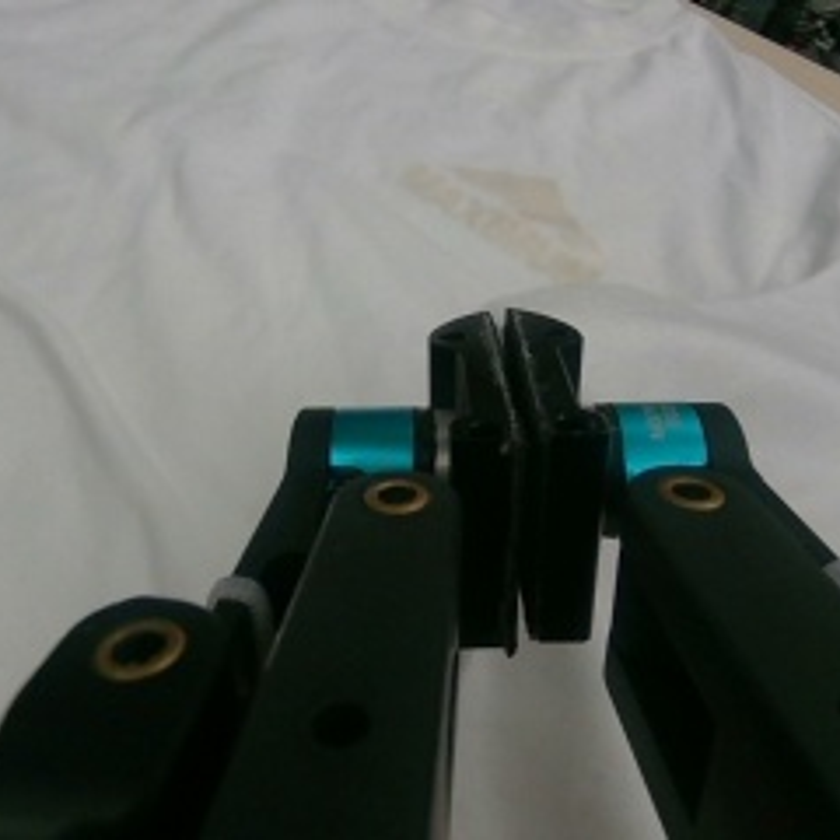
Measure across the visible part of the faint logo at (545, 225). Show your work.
Physical size ≈ 6.7 cm
Edge pixels: (447, 165), (605, 262)
Size in pixels = √((605 − 447)² + (262 − 165)²) = 185 px
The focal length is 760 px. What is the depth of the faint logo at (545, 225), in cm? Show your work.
Depth = focal length × physical size / size in pixels = 760 × 6.7 / 185 = 27.5 cm
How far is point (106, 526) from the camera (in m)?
0.178
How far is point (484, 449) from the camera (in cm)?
8.7
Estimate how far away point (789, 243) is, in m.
0.274
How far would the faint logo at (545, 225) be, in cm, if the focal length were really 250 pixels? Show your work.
Depth = focal length × physical size / size in pixels = 250 × 6.7 / 185 = 9.1 cm
